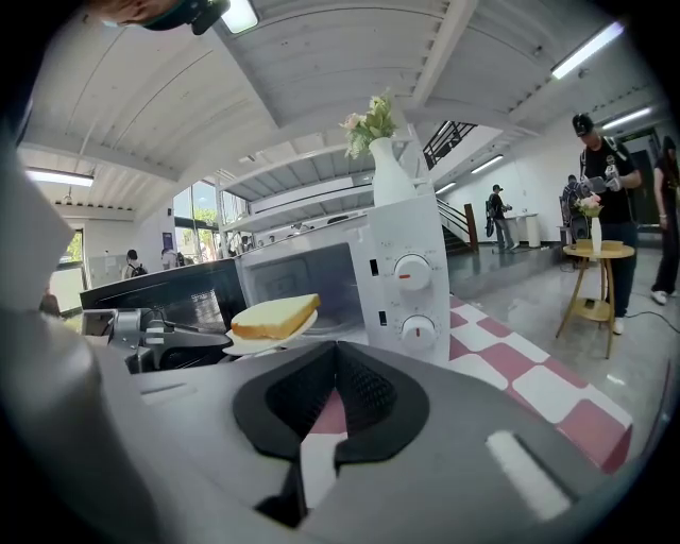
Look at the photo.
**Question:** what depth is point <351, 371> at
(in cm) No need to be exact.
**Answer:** The camera is 9 centimetres from point <351, 371>.

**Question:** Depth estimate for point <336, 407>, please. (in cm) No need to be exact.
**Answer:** It's 18 centimetres away.

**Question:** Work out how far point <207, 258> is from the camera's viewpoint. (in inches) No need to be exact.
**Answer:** Depth: 156 inches.

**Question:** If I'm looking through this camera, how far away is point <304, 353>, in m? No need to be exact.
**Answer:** 0.09 metres from the camera.

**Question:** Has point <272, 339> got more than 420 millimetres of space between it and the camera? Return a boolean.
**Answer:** false

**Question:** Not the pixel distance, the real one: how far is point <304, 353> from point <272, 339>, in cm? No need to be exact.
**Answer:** Estimated: 14 centimetres.

